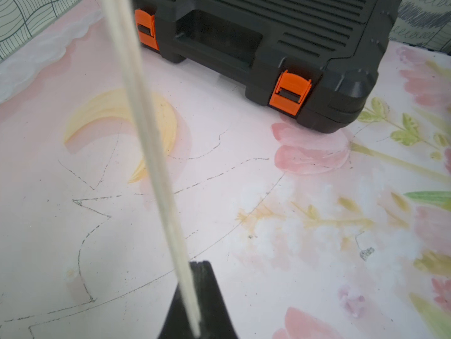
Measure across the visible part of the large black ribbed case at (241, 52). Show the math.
Real size ≈ 29.1 cm
Edges: (159, 52), (384, 52)
Size in the image = 384 − 159 = 225 px
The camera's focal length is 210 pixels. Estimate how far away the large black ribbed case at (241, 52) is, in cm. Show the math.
Depth = focal length × real size / size in the image = 210 × 29.1 / 225 = 27.2 cm
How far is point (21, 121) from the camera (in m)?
0.296
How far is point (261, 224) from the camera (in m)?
0.225
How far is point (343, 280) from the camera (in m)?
0.200
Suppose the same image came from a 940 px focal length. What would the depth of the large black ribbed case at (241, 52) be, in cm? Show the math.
Depth = focal length × real size / size in the image = 940 × 29.1 / 225 = 121.6 cm
